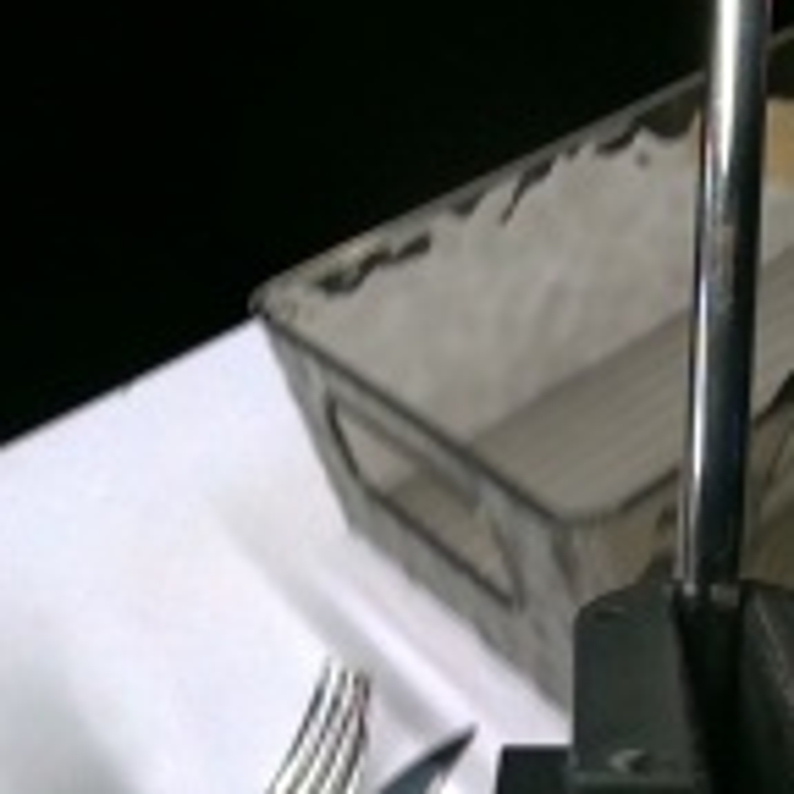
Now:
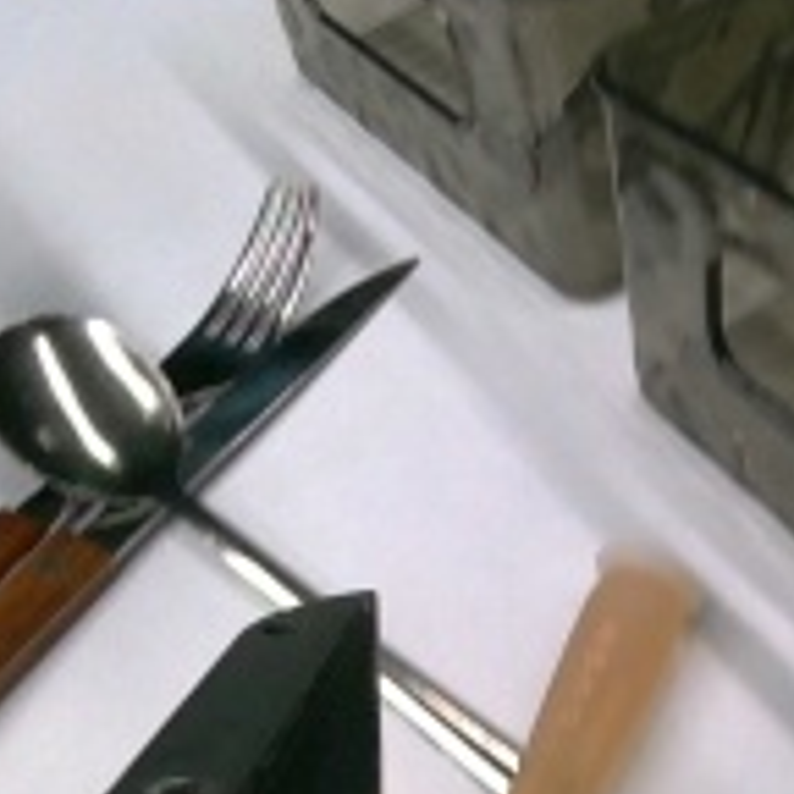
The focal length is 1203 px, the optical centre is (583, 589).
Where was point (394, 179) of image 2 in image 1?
[444, 634]
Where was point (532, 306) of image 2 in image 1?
hidden
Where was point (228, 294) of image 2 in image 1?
[281, 790]
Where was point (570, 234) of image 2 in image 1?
hidden
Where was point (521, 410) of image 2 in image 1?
out of view
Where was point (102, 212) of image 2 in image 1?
[156, 689]
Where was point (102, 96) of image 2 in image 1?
[156, 559]
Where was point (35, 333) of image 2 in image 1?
out of view
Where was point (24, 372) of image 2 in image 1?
out of view
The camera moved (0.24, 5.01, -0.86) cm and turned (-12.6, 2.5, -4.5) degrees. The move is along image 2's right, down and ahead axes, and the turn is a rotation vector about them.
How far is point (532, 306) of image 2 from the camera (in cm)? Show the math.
Match in image 1: hidden, so can't triangulate
Estimated depth ≈ 28.5 cm
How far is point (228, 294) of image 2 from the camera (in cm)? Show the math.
Match in image 1: (281, 790)
Lens distortion: small
Corrected for the turn = (281, 790) rotated by (12.6, -2.5, 4.5) degrees = (223, 498)
Shift in y = 498 - 294 = 204 px
Pixels from centre = 498 - 589 = -91 px
Depth = (focal length * move down - pixels from centre * move ahead) / shift = (1203 * 5.01 - (-91) * (-0.86)) / 204 = (6027.03 - 78.26) / 204 = 5948.77 / 204 = 29.2 cm
